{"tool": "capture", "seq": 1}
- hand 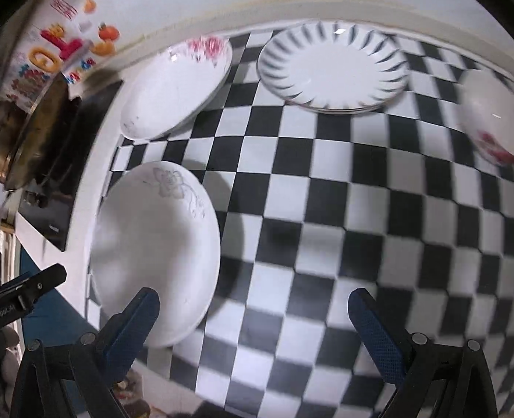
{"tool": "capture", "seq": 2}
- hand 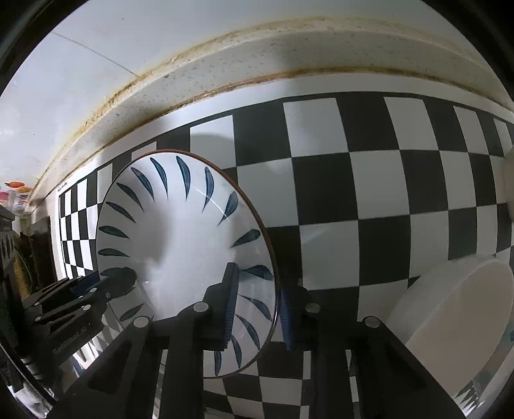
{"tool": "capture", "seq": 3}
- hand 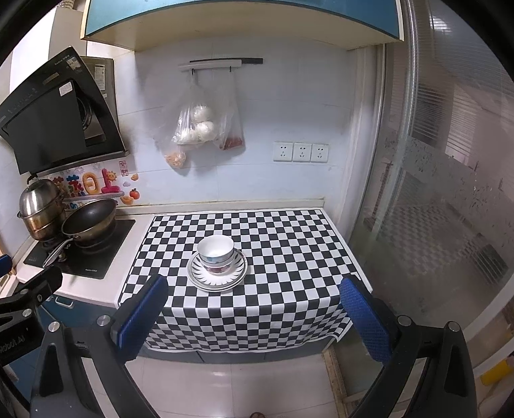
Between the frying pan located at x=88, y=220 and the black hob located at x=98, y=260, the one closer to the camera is the black hob.
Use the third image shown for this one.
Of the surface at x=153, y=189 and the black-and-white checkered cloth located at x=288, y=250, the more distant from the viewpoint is the surface at x=153, y=189.
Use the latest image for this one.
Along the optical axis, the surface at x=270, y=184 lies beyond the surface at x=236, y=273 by 35 centimeters.
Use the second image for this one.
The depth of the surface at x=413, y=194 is 11 centimeters.
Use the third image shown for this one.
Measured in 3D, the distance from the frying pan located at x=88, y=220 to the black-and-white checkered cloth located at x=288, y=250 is 103 centimeters.
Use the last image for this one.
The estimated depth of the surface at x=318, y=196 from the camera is 110 centimeters.
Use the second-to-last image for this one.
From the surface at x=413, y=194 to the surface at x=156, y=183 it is 19 centimeters.
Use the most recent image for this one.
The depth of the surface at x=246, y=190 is 106 centimeters.
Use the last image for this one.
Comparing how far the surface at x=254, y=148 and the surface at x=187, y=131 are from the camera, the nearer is the surface at x=187, y=131.
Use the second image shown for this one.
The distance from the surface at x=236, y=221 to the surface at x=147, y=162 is 8 centimeters.
